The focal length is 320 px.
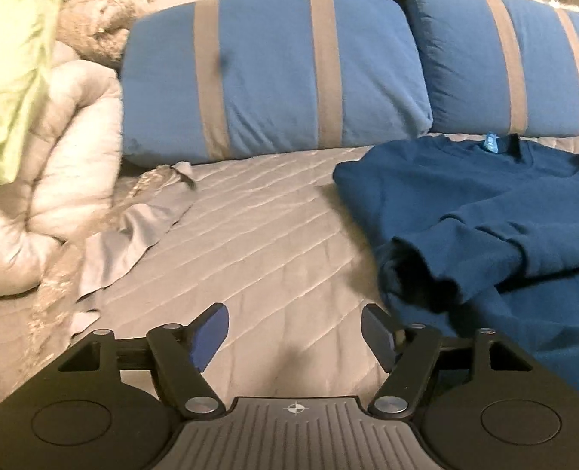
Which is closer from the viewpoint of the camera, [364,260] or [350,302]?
[350,302]

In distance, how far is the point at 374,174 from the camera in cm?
37.1

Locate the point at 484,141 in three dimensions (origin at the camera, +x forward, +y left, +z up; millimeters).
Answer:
(437, -319, 154)

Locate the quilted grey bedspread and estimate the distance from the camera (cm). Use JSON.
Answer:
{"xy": [277, 230], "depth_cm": 35.1}

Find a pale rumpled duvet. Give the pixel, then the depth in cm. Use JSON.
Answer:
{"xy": [41, 191], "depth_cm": 33.4}

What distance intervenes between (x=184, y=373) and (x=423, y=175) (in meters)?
0.35

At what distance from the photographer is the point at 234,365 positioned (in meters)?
0.20

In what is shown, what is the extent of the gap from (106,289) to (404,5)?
696mm

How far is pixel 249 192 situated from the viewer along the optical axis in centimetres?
45.4

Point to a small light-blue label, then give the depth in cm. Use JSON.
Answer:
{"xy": [491, 142], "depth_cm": 43.5}

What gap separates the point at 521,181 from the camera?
0.33 metres

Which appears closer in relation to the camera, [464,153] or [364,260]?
[364,260]

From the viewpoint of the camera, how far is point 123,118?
48.3 centimetres

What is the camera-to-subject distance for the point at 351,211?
1.111ft

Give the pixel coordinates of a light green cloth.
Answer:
(2,58)

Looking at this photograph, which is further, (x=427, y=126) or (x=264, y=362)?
(x=427, y=126)

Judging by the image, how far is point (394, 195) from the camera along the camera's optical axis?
12.79 inches

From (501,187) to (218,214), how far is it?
0.35 metres

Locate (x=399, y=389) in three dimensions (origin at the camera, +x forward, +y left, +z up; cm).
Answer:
(6.4, -2.5, -3.5)

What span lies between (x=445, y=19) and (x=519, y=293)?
543mm

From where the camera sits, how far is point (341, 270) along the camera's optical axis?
270mm
